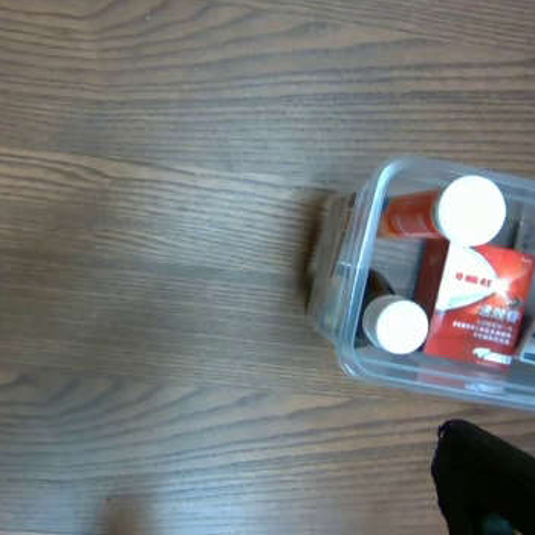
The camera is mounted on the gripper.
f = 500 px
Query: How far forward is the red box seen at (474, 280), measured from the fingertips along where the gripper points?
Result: 23.9 cm
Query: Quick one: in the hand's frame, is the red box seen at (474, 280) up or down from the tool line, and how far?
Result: down: 9.5 cm
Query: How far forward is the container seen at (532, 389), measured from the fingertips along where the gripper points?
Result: 18.9 cm
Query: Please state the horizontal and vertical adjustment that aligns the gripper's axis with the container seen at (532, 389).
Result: right: 22.7 cm, down: 15.1 cm
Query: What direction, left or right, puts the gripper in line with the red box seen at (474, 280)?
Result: right
